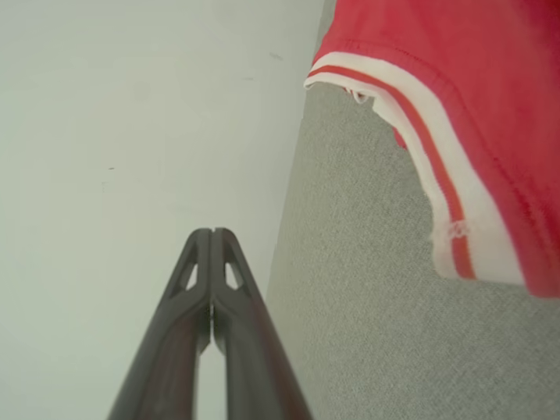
i need the depth for the point at [187, 151]
Measure in inches. Round it.
Answer:
Looks like 23 inches.
Which is nearer to us in this shot, the point at [449, 349] or the point at [23, 297]?
Answer:
The point at [449, 349] is nearer.
Estimate the camera's range to the point at [249, 129]. Measure in inches. Round it.
Answer:
It's roughly 23 inches from the lens.
What's the camera depth reading for the point at [527, 160]? Measure in inches. Round it.
Answer:
It's about 3 inches away.
Compute the norm of the vector from the point at [249, 129] to the point at [372, 137]. Measure in inches. Round it.
Answer:
Just about 14 inches.
Can you tell how much farther the camera is from the point at [221, 30] than from the point at [372, 137]? Measure in inches. Round it.
Answer:
Roughly 9 inches farther from the camera.
Estimate the distance that separates the point at [449, 349] and the point at [187, 151]. Measure in inches. Round it.
Answer:
About 18 inches apart.
